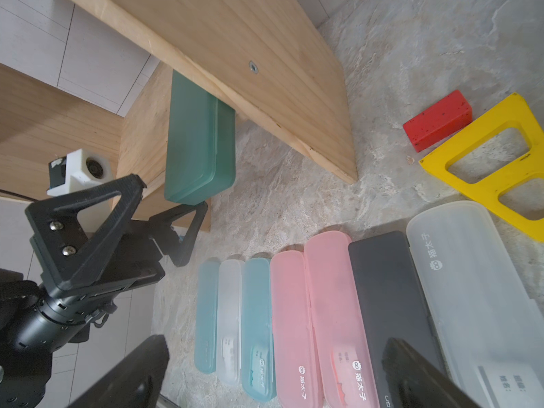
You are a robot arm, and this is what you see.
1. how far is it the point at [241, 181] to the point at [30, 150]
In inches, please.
Approx. 14.0 inches.
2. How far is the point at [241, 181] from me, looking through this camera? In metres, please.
Approx. 0.537 metres.
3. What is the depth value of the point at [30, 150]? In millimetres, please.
Approx. 373 millimetres.
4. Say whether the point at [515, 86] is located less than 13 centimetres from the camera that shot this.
No.
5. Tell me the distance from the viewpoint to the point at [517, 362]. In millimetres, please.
Approx. 196 millimetres.
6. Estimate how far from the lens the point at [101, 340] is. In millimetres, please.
Approx. 692 millimetres.
